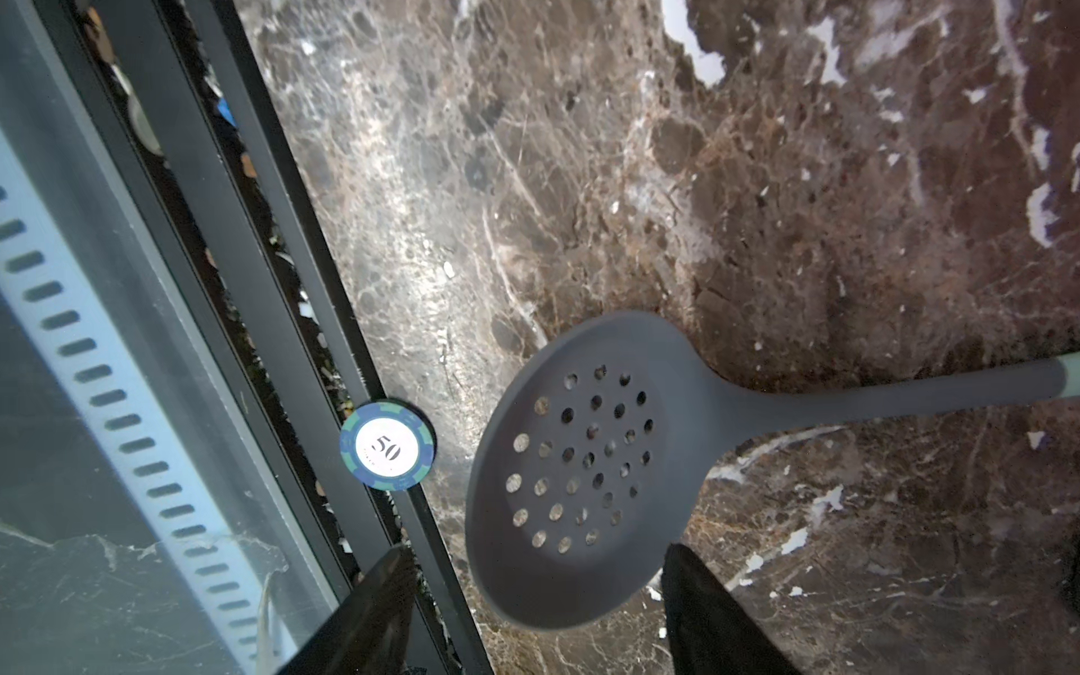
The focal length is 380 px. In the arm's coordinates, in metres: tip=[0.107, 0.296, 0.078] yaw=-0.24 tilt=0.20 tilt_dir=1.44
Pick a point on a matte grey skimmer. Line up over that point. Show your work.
Matte grey skimmer: pixel (585, 468)
Where the gripper would land: (539, 485)
Error right in the image ~ 0.016 m
Error up in the image ~ 0.000 m
Image right, in the arm's axes = (cos(yaw), sin(yaw)) = (cos(-0.24), sin(-0.24)) = (0.971, -0.238)
Image up, in the arm's axes = (-sin(yaw), cos(yaw)) = (0.238, 0.971)
Move = error right * image right + error up * image up = 0.016 * (0.971, -0.238) + 0.000 * (0.238, 0.971) = (0.016, -0.004) m
Target = tip + move = (0.107, 0.296) + (0.016, -0.004) = (0.123, 0.292) m
Distance to move = sqrt(0.016**2 + (-0.004)**2) = 0.016 m
Lined up before the move (within 0.02 m)? 0.016 < 0.02, so yes
